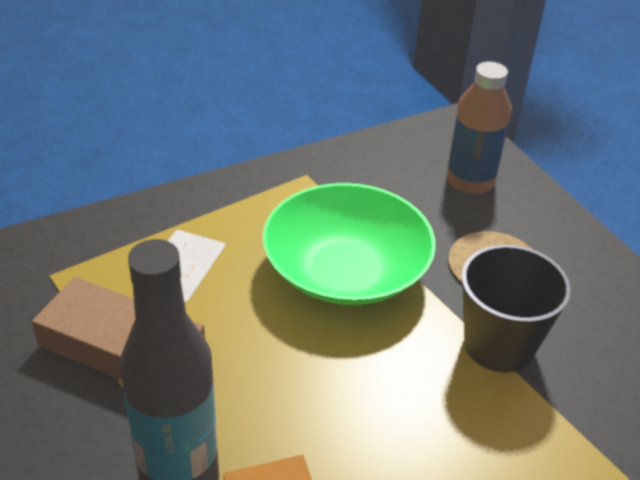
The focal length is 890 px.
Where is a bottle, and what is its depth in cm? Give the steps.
Location: (167, 373)
Edges: (119, 364), (211, 357)
Apparent span = √((211 − 119)² + (364 − 357)²) = 92 px
True span ≈ 5.8 cm
Depth = focal length × true span / apparent span = 890 × 5.8 / 92 = 56.1 cm
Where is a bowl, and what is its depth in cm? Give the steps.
Location: (348, 243)
Edges: (264, 244), (434, 244)
Apparent span = 434 − 264 = 170 px
True span ≈ 15.7 cm
Depth = focal length × true span / apparent span = 890 × 15.7 / 170 = 82.2 cm
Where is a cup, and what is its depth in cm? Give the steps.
Location: (512, 294)
Edges: (516, 246), (516, 370)
Apparent span = 370 − 246 = 124 px
True span ≈ 10.6 cm
Depth = focal length × true span / apparent span = 890 × 10.6 / 124 = 76.1 cm
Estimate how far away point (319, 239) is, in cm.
87.4
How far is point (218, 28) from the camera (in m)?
2.497
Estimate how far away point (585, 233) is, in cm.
90.8
